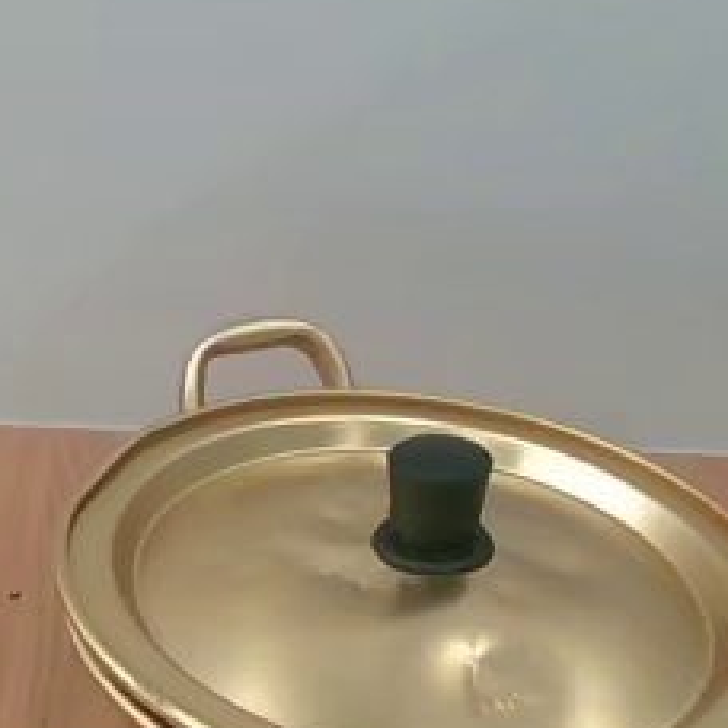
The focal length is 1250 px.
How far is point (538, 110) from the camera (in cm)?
43.4
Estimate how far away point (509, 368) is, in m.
0.486
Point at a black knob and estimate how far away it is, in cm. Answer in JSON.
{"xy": [432, 531], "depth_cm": 27.9}
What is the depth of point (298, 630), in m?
0.266
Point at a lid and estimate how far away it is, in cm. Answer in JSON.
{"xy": [403, 601], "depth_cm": 27.2}
